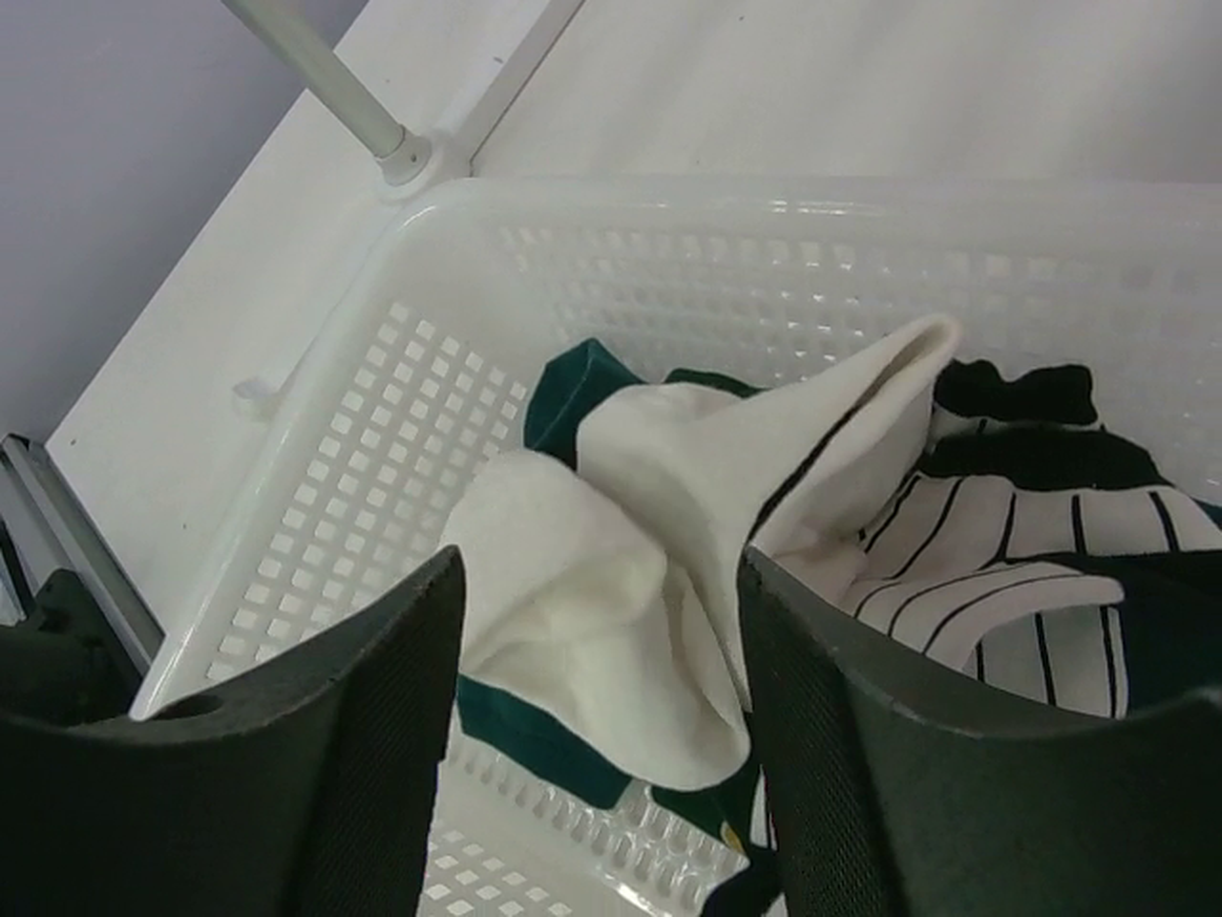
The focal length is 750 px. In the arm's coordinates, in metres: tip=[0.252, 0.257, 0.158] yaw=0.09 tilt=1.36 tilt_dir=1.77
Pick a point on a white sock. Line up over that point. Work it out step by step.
White sock: pixel (631, 478)
Where the gripper would land: (788, 683)
Error right in the picture ~ -0.023 m
Error up in the picture ~ 0.052 m
Picture right, in the arm's axes = (cos(yaw), sin(yaw)) = (cos(0.09), sin(0.09)) = (0.996, 0.090)
Picture up, in the arm's axes = (-sin(yaw), cos(yaw)) = (-0.090, 0.996)
Move = error right * picture right + error up * picture up = -0.023 * (0.996, 0.090) + 0.052 * (-0.090, 0.996) = (-0.028, 0.050) m
Target = tip + move = (0.252, 0.257) + (-0.028, 0.050) = (0.224, 0.307) m
Distance to move = sqrt((-0.028)**2 + 0.050**2) = 0.057 m
Already lined up (within 0.02 m)? 0.057 >= 0.02, so no
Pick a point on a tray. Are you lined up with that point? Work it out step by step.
Tray: pixel (382, 421)
Where the gripper would land: (788, 683)
Error right in the picture ~ -0.140 m
Error up in the picture ~ 0.109 m
Picture right, in the arm's axes = (cos(yaw), sin(yaw)) = (cos(0.09), sin(0.09)) = (0.996, 0.090)
Picture up, in the arm's axes = (-sin(yaw), cos(yaw)) = (-0.090, 0.996)
Move = error right * picture right + error up * picture up = -0.140 * (0.996, 0.090) + 0.109 * (-0.090, 0.996) = (-0.149, 0.096) m
Target = tip + move = (0.252, 0.257) + (-0.149, 0.096) = (0.103, 0.353) m
Distance to move = sqrt((-0.149)**2 + 0.096**2) = 0.177 m
Lined up (within 0.02 m)? 0.177 >= 0.02, so no
